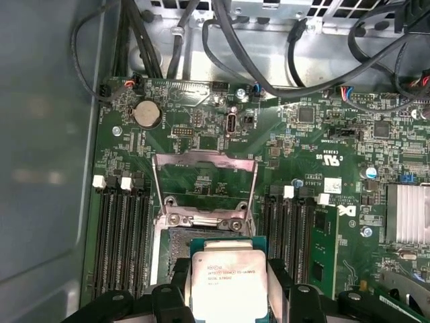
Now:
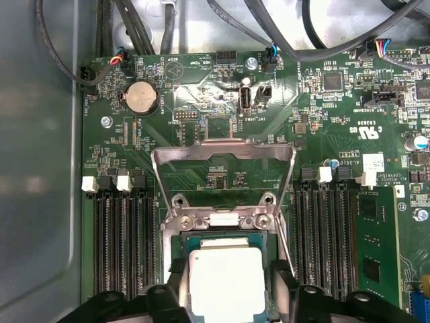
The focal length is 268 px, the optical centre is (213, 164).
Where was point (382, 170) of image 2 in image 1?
[339, 192]
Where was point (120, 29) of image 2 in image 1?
[135, 52]
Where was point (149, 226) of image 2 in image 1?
[144, 220]
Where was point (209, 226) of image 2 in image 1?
[192, 224]
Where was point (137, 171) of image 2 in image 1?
[138, 174]
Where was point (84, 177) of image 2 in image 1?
[95, 176]
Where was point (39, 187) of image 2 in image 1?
[58, 179]
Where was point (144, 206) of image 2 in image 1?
[141, 203]
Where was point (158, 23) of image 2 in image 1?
[167, 49]
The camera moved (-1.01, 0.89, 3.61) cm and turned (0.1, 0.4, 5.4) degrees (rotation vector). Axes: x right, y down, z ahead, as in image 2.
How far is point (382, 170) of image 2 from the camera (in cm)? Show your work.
Same point in image 1: (339, 192)
Lens distortion: small
Corrected for the turn = (339, 192) rotated by (-0.1, -0.4, -5.4) degrees = (339, 181)
Shift in x = 339 − 382 = -43 px
Pixels from centre = 339 − 213 = 126 px
Depth = (focal length × move right − pixels from centre × move ahead) ÷ shift = (268 × (-1.01) − 126 × 3.61) ÷ (-43) = (-270.68 − 454.86) ÷ (-43) = -725.54 ÷ (-43) = 16.9 cm
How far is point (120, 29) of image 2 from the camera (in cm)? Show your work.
Same point in image 1: (135, 52)
Lens distortion: small
Corrected for the turn = (135, 52) rotated by (-0.1, -0.4, -5.4) degrees = (123, 60)
Shift in y = 60 − 29 = 31 px
Pixels from centre = 60 − 164 = -104 px
Depth = (focal length × move down − pixels from centre × move ahead) ÷ shift = (268 × 0.89 − (-104) × 3.61) ÷ 31 = (238.52 − (-375.44)) ÷ 31 = 613.96 ÷ 31 = 19.8 cm
